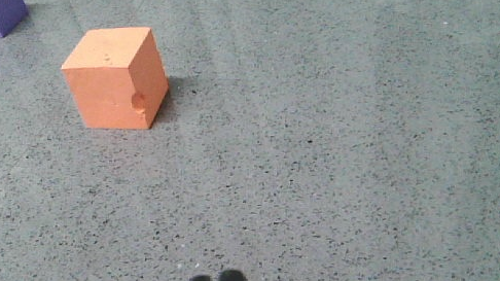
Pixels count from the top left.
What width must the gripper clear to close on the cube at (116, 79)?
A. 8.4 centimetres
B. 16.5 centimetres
A
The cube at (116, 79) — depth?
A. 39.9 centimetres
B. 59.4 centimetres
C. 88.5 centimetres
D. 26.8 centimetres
A
